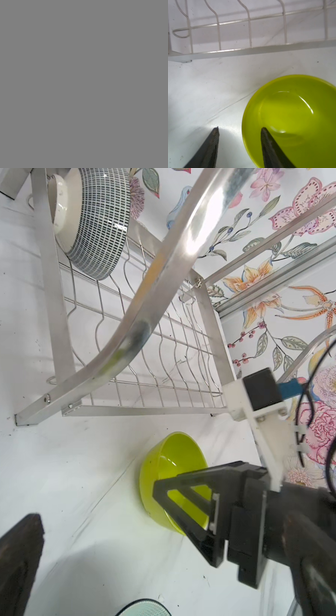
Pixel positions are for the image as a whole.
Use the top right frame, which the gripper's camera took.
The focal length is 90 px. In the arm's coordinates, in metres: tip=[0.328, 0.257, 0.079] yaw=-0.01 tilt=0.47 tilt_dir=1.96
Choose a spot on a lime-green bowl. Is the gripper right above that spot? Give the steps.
Lime-green bowl: at (308, 116)
Where the gripper would land: (240, 125)
Gap right in the picture ≈ 0.093 m
Gap up in the picture ≈ 0.000 m
Picture right, in the arm's axes = (cos(yaw), sin(yaw)) = (cos(-0.01), sin(-0.01)) = (1.000, -0.010)
Picture up, in the arm's axes = (-sin(yaw), cos(yaw)) = (0.010, 1.000)
Move = gap right × picture right + gap up × picture up = 0.093 × (1.000, -0.010) + 0.000 × (0.010, 1.000) = (0.093, -0.001) m
Target = tip + move = (0.328, 0.257) + (0.093, -0.001) = (0.421, 0.256) m
Length of the move = √(0.093² + (-0.001)²) = 0.093 m
Lined up (within 0.02 m)? 0.093 ≥ 0.02, so no
